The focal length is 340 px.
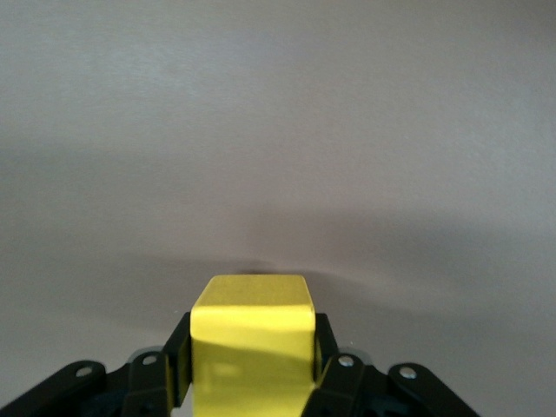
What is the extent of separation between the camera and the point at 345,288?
210 millimetres

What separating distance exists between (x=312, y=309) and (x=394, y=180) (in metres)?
0.102

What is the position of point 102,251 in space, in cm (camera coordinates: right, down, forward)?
(-11.2, 2.6, 21.1)

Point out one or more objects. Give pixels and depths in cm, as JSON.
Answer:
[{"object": "block", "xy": [252, 343], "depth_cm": 12.9}]

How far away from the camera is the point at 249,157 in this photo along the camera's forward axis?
0.198m

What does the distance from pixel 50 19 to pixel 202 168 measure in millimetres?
118

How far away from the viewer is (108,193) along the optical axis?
20.4 centimetres

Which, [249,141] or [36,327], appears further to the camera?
[36,327]

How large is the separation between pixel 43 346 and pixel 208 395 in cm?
16.2

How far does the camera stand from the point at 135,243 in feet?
0.685

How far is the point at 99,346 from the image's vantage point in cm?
22.2

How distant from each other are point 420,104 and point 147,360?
0.602 feet

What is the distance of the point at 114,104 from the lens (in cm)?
19.5

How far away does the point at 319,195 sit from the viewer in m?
0.200

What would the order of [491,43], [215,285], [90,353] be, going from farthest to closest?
1. [90,353]
2. [491,43]
3. [215,285]

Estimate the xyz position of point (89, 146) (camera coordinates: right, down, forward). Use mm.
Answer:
(-114, -38, 199)

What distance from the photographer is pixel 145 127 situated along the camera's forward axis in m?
0.196

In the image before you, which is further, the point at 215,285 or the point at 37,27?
the point at 37,27
